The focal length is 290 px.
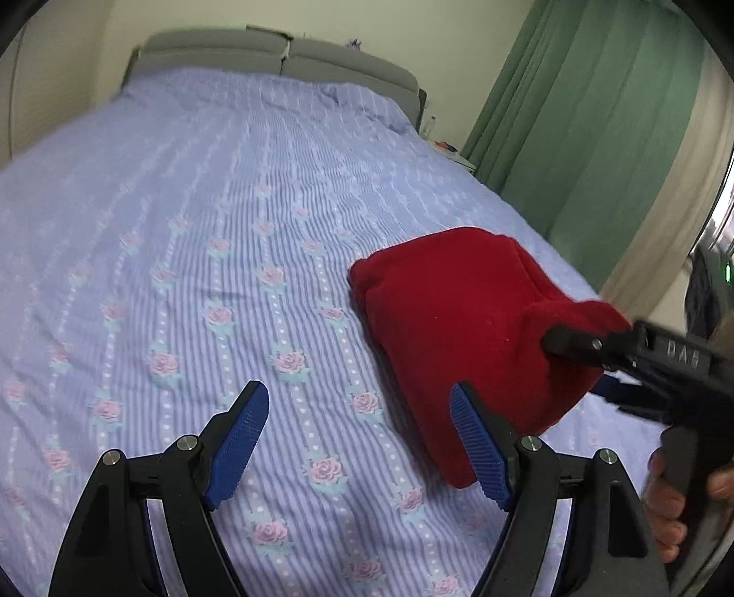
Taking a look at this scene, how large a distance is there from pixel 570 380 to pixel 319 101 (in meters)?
1.29

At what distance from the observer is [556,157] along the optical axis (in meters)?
1.30

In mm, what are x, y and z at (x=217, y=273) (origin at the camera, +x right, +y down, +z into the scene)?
(-137, -24, 243)

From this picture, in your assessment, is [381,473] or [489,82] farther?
[489,82]

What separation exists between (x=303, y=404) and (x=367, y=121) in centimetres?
111.4

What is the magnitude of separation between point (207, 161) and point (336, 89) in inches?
40.37

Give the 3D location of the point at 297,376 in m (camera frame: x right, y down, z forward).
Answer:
(-0.051, 0.057, 0.205)

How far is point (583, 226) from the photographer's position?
1.21 m

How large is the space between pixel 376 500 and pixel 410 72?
7.279ft

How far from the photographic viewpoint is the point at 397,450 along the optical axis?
0.19 m

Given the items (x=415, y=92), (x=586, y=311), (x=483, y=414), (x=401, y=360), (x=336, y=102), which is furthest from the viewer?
(x=415, y=92)

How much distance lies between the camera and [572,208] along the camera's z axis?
4.119ft

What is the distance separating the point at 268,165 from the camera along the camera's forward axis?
17.18 inches

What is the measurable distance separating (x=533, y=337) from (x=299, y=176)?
41.6 cm

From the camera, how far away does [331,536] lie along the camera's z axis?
133 millimetres

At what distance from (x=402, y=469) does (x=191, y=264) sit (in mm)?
250

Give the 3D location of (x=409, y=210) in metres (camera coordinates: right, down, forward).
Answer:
(0.073, -0.152, 0.489)

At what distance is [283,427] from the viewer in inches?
6.84

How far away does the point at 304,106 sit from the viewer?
92.3cm

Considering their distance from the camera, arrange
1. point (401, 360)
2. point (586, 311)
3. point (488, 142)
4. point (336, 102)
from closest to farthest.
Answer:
point (586, 311), point (401, 360), point (336, 102), point (488, 142)

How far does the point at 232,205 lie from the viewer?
32.3 cm

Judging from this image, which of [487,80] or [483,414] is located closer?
[483,414]

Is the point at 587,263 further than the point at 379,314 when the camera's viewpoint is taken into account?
Yes
